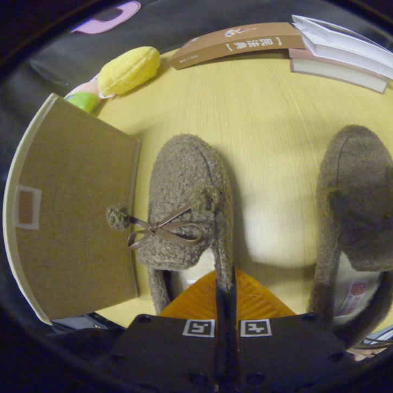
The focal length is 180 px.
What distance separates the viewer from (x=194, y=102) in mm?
258

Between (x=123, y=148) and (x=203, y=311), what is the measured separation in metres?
0.259

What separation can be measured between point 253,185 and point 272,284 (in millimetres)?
126

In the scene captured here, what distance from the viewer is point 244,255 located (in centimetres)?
17.5

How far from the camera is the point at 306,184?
166 millimetres

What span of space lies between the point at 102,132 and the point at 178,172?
147mm

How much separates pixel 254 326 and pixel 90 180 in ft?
0.742

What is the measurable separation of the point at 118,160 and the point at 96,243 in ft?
0.436

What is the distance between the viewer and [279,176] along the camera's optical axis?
0.588 ft

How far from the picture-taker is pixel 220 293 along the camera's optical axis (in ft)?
0.331

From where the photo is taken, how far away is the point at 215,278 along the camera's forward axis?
12.1 centimetres

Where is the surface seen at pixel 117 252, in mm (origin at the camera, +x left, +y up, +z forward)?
(113, -86, 222)

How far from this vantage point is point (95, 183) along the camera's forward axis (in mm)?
202

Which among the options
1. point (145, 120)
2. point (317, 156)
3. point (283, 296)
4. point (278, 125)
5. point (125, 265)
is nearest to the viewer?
point (283, 296)

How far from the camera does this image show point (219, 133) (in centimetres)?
22.3

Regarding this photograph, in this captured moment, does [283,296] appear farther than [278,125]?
No

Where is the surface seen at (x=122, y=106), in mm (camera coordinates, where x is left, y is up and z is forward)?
(192, 245, 356)

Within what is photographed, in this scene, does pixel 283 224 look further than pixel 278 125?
No

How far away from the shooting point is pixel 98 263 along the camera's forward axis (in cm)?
18.6

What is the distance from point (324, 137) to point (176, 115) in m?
0.222

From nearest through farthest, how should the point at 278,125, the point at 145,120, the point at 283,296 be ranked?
the point at 283,296
the point at 278,125
the point at 145,120

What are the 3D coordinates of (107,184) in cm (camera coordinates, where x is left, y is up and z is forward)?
(12.1, 1.9, 22.2)

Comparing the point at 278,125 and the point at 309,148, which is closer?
the point at 309,148
